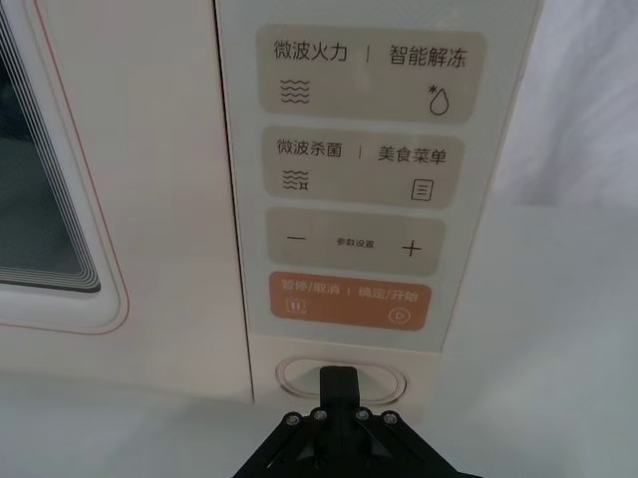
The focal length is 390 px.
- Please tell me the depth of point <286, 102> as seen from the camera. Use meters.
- 0.108 meters
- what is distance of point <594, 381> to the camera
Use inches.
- 8.8 inches
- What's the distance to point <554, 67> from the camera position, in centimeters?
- 40.8 centimeters
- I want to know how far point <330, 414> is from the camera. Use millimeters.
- 141 millimeters
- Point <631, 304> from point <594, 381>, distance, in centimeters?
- 9.6 centimeters
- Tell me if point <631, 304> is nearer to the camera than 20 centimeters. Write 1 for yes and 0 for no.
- 0
